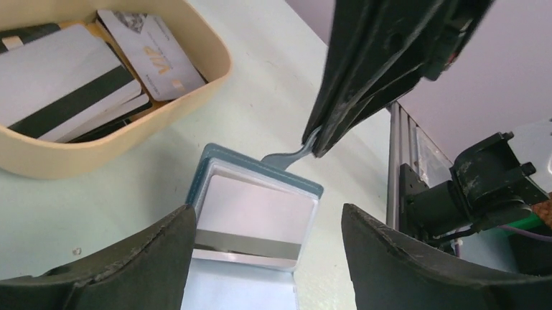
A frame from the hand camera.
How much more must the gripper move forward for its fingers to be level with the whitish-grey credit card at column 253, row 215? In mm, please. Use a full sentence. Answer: The forward distance from the fingertips along the approach axis to the whitish-grey credit card at column 253, row 215 is 28 mm.
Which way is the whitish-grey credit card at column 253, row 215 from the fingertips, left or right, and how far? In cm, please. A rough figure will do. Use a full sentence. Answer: Relative to the jaws, the side-to-side position of the whitish-grey credit card at column 253, row 215 is 1 cm left.
